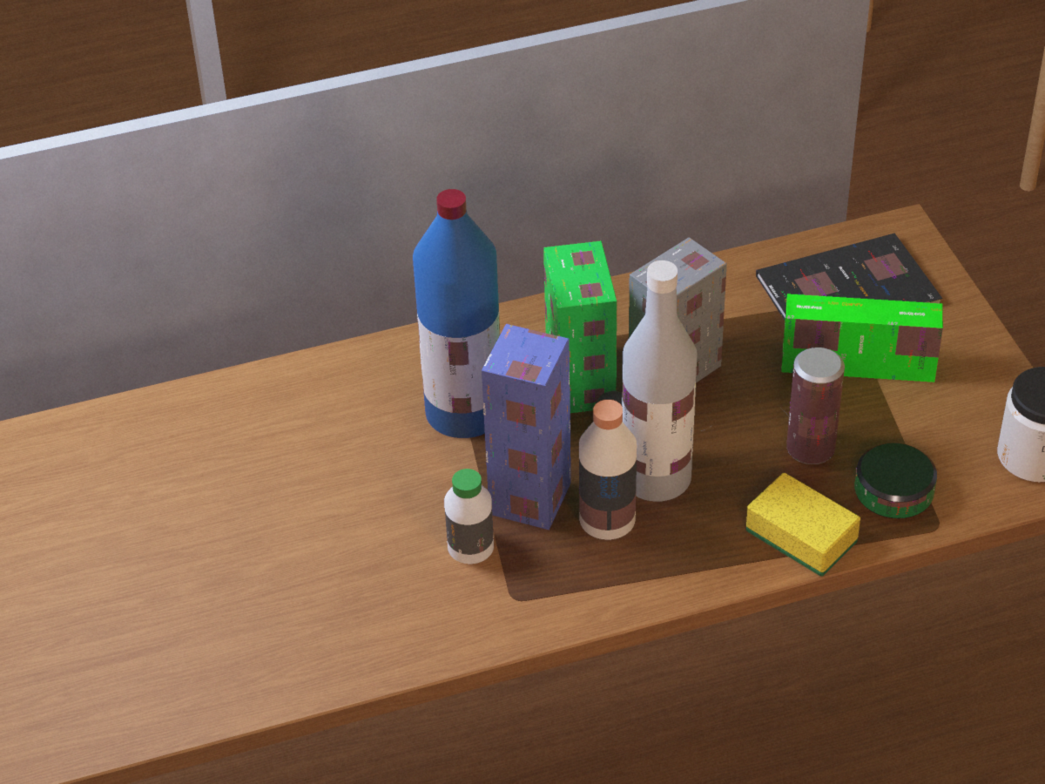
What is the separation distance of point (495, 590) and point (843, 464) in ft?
1.359

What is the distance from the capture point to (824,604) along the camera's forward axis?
3230mm

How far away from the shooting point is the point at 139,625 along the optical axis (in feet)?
7.343

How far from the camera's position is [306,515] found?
7.671 feet

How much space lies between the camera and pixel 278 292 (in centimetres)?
272.8

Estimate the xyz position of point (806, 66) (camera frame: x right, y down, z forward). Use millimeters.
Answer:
(359, -411, 2743)

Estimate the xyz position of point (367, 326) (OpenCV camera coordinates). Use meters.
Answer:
(-0.202, -0.085, 2.816)

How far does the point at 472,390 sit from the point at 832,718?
99.3 cm

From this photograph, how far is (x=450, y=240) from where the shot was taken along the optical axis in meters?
2.231

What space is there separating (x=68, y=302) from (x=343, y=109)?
41.4 cm

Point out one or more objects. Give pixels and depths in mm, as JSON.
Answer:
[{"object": "can", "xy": [815, 405], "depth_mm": 2300}, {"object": "bottle", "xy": [660, 390], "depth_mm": 2217}]

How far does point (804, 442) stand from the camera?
2344mm

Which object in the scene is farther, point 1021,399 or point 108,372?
point 108,372

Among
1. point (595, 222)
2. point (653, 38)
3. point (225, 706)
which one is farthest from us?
point (595, 222)

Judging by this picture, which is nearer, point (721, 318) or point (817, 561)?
point (817, 561)

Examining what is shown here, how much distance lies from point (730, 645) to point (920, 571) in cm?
32.4

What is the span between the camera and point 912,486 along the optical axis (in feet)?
7.539

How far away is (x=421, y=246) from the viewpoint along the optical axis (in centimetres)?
226.1
